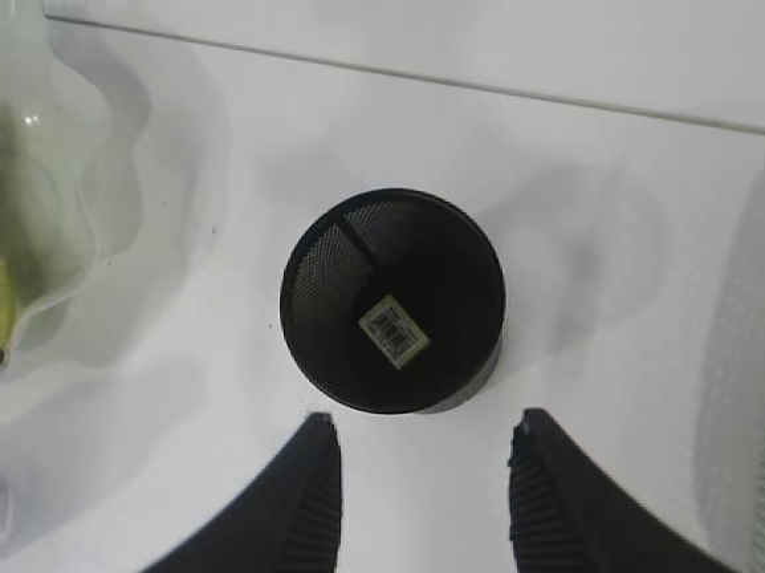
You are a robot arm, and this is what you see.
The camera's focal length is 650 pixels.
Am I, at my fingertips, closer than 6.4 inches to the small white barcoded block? Nope
